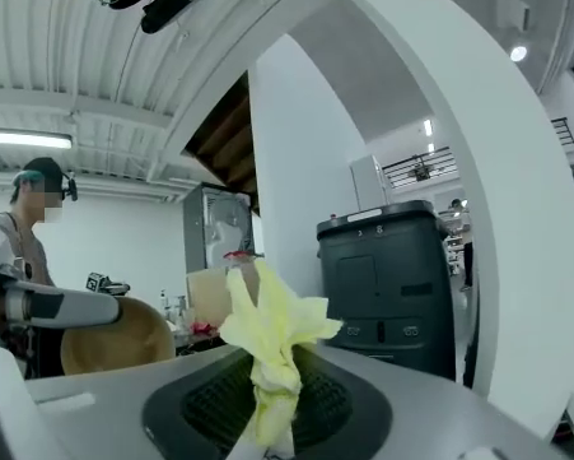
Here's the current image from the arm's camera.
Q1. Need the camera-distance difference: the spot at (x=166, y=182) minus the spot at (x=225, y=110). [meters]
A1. 0.87 m.

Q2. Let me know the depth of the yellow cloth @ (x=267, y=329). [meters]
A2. 0.09 m.

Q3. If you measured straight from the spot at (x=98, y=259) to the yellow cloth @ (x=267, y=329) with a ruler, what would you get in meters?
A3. 3.56 m.

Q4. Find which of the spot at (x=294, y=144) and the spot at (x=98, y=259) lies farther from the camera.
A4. The spot at (x=98, y=259).

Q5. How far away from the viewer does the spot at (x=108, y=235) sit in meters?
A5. 2.36 m.

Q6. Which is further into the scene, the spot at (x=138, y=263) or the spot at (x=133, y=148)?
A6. The spot at (x=138, y=263).

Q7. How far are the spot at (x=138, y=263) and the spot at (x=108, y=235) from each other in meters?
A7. 0.67 m.

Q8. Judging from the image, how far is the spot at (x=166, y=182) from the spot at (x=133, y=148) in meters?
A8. 0.74 m.

